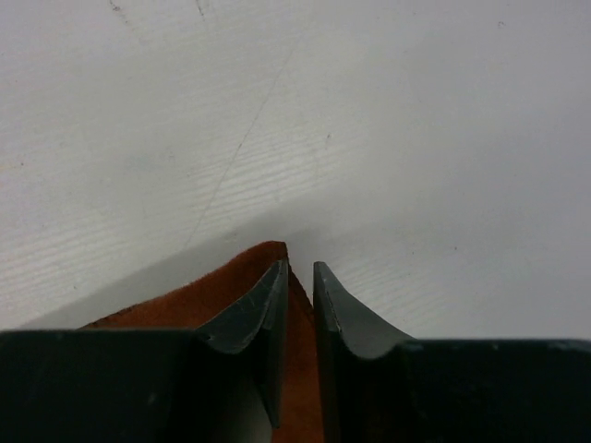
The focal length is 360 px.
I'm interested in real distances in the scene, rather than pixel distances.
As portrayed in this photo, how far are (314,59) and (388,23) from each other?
0.047 meters

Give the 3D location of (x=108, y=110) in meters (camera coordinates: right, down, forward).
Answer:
(-0.103, -0.062, 0.190)

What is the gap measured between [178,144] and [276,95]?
59 millimetres

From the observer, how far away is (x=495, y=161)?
0.694ft

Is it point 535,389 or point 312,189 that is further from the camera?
point 312,189

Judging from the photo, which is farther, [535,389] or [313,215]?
[313,215]

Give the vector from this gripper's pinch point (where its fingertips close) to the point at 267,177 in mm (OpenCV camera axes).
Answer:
(-18, -45, 50)

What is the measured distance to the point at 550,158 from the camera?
8.47 inches

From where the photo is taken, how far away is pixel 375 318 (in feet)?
0.292

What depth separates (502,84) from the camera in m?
0.210

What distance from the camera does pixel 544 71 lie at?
212mm

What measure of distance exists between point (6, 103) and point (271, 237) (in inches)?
6.02

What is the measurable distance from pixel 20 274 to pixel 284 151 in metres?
0.154

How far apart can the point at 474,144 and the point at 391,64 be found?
66mm

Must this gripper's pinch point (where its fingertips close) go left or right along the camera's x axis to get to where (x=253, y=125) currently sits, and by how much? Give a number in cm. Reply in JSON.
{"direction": "left", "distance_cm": 2.5}

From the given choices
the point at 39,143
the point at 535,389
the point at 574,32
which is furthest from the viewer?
the point at 574,32

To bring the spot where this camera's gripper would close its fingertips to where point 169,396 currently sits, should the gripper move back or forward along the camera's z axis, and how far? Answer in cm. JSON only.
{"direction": "back", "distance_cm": 11.7}

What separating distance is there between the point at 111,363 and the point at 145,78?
0.638ft

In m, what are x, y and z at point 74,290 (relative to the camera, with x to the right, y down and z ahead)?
(-0.122, 0.034, 0.192)

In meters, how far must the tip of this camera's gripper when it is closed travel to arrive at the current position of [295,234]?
0.054

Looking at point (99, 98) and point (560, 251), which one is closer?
point (99, 98)

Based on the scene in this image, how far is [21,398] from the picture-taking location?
0.100 ft

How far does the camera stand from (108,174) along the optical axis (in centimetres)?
19.1

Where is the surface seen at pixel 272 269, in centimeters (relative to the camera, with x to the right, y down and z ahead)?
(-1.1, 1.5, 13.3)

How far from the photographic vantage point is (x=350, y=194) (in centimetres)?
20.4

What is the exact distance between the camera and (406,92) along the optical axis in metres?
0.205

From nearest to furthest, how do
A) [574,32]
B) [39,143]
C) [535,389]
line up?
[535,389] → [39,143] → [574,32]
